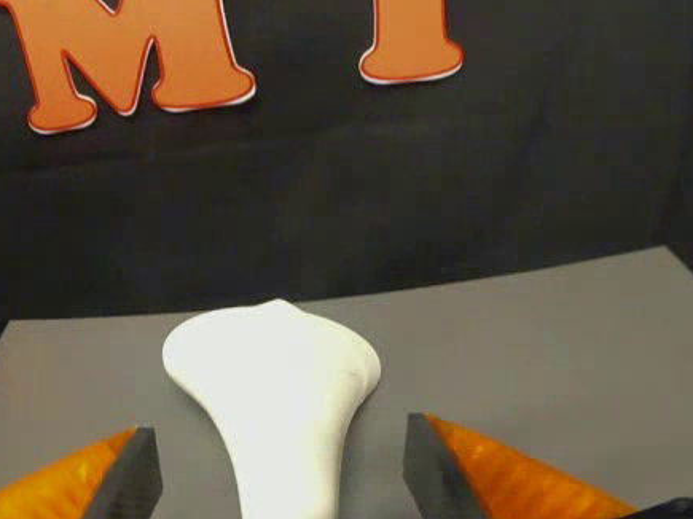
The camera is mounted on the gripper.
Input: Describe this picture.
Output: A smooth white object with a wide, rounded top and a narrower lower part is on a grey surface between two orange-and-dark gripper fingers, with large orange letters on a black backdrop behind it.
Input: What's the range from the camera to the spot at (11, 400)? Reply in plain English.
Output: I'd say 29 cm.
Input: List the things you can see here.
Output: White object, grey surface, orange gripper fingers, black backdrop, orange letters
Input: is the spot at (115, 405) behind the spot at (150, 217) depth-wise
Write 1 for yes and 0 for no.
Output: 0
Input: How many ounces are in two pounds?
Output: 32 ounces
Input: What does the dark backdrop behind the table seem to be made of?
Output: It seems to be made of black fabric.
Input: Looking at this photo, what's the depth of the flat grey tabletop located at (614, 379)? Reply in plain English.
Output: Depth: 31 cm.
